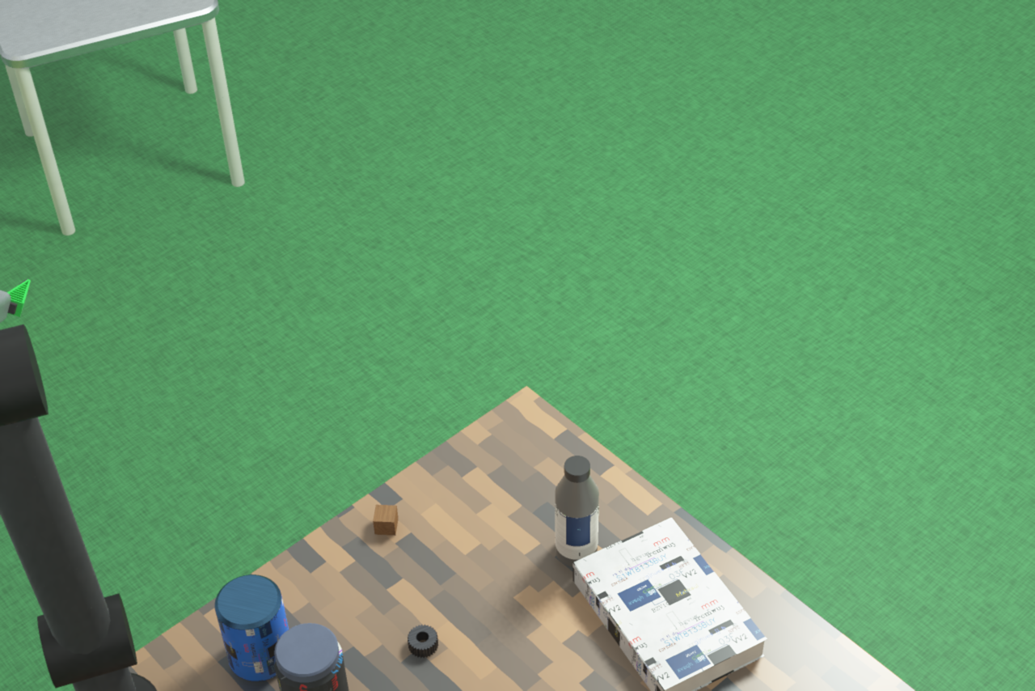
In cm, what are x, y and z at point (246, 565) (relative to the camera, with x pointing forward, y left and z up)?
(281.7, 47.6, -38.5)

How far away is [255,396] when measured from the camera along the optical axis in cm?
310.2

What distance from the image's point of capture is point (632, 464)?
296.2 cm

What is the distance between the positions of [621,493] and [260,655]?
1.634 feet

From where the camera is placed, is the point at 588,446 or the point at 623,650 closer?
the point at 623,650

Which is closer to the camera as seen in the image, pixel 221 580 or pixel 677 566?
pixel 677 566

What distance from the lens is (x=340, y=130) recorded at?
368.5 centimetres

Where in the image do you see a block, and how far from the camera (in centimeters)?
(386, 519), 195.3 centimeters

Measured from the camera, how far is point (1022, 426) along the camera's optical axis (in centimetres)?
300.8

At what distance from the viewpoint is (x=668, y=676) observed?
5.834 ft

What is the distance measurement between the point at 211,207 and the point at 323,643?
1.933 m

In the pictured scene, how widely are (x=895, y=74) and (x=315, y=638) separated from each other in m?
2.527

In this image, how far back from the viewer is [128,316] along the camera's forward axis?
326.5cm

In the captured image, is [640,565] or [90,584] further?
[640,565]

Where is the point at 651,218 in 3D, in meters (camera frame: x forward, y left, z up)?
(3.446, -0.287, 0.272)

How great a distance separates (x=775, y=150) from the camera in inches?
141.75

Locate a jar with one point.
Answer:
[310, 660]

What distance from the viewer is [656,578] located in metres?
1.872

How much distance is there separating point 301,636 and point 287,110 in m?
2.204
